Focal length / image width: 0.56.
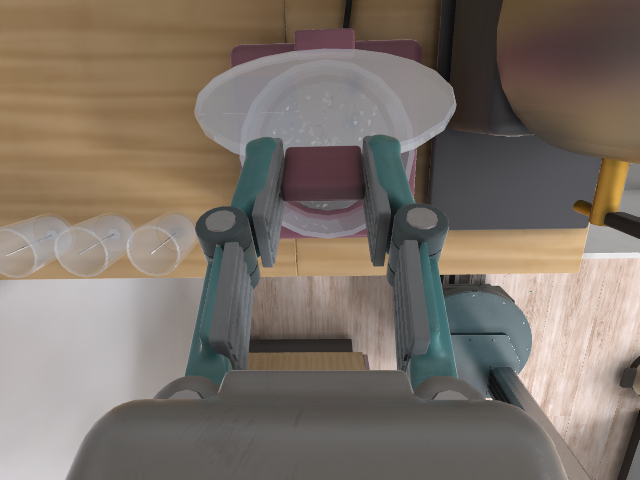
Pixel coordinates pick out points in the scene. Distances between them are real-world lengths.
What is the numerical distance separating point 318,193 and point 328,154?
0.021 metres

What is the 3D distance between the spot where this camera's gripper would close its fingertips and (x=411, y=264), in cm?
5.5

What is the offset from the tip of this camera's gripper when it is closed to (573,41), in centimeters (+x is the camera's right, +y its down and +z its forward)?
(11.8, -7.4, 3.9)

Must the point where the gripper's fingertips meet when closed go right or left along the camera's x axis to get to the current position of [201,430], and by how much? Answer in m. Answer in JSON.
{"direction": "left", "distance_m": 0.018}

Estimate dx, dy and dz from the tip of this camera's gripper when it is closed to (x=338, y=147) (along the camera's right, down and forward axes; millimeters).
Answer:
(6, -16, 9)

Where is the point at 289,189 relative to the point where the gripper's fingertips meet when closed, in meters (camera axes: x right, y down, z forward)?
(-0.012, 0.002, -0.008)

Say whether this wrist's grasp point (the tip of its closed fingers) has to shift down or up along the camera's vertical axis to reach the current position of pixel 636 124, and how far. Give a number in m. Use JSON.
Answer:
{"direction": "up", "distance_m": 0.032}

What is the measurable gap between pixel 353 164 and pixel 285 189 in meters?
0.027

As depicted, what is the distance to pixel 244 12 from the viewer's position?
363mm

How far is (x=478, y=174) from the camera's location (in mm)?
395

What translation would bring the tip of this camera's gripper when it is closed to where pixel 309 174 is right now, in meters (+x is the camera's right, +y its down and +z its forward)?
(-0.005, -0.004, -0.004)

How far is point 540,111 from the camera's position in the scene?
0.751 feet

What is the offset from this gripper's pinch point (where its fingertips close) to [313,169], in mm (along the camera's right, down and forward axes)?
(-3, -6, -2)

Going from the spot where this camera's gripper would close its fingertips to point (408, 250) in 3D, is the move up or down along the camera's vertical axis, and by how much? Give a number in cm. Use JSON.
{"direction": "down", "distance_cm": 2.2}

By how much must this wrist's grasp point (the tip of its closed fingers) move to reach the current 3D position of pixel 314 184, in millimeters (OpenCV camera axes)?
(-3, 0, -8)

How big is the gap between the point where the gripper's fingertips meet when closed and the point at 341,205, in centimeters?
20.1

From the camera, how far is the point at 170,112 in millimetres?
396

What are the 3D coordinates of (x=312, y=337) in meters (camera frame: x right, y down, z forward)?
(-0.031, 0.407, 1.540)

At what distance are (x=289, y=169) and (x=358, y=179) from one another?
26mm

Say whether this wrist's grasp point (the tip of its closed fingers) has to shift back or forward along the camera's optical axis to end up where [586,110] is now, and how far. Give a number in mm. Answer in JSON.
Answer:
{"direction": "forward", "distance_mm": 53}
